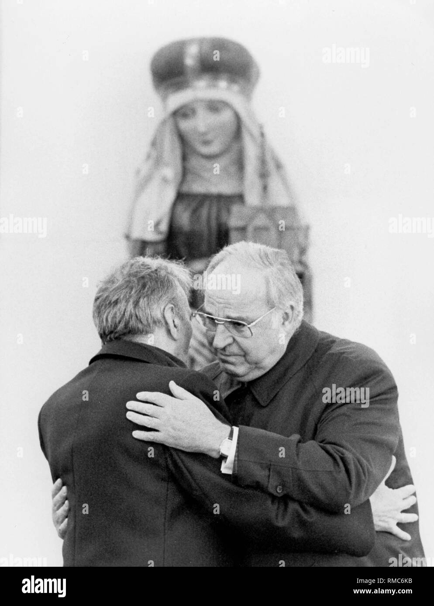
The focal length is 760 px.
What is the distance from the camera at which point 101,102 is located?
3695 mm

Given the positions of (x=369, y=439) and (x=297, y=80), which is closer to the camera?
(x=369, y=439)

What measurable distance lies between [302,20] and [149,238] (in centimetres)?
128

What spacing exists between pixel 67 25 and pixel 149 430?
7.37ft

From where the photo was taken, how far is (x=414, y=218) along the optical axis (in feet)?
11.9

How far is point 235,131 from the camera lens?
3678 mm

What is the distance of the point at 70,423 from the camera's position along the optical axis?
92.7 inches

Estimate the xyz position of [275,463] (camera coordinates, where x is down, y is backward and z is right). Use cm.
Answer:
(50, -236, 18)

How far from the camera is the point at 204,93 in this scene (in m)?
3.64

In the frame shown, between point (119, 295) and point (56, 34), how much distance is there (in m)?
1.82

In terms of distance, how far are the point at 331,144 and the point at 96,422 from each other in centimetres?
200

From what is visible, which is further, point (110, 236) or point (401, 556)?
point (110, 236)

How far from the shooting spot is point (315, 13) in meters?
3.63

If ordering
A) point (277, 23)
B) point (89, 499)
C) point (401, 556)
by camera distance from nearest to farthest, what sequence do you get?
point (89, 499) → point (401, 556) → point (277, 23)

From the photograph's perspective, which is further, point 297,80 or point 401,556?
point 297,80

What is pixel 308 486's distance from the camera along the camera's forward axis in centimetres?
234

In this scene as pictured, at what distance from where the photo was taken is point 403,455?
2939 mm

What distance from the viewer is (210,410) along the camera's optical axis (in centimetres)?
241

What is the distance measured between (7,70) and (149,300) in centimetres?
184

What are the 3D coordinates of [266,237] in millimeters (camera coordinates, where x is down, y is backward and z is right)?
(-316, -3664, 238)

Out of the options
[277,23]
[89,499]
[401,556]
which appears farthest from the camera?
[277,23]

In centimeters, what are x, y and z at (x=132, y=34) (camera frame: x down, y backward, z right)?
(-130, -366, -41)
